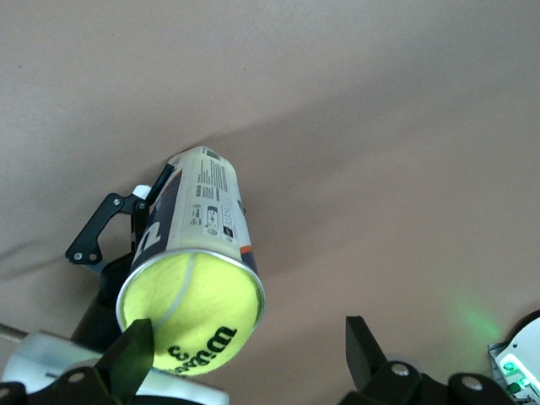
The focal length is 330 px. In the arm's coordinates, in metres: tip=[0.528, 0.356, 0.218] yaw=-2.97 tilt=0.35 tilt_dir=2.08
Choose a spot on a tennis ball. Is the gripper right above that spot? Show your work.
Tennis ball: at (199, 299)
Spot straight below the gripper: (250, 322)
Offset right in the picture ~ -0.023 m
Offset up in the picture ~ 0.018 m
Picture right, in the arm's axes = (cos(yaw), sin(yaw)) = (cos(-2.97), sin(-2.97)) = (-0.985, -0.171)
Picture up, in the arm's axes = (-sin(yaw), cos(yaw)) = (0.171, -0.985)
Move = offset right * picture right + offset up * picture up = -0.023 * (-0.985, -0.171) + 0.018 * (0.171, -0.985) = (0.026, -0.014) m
Target = tip + move = (0.528, 0.356) + (0.026, -0.014) = (0.554, 0.342) m
Length of the move = sqrt(0.026**2 + (-0.014)**2) = 0.030 m
Lined up (within 0.02 m)? 0.030 >= 0.02, so no
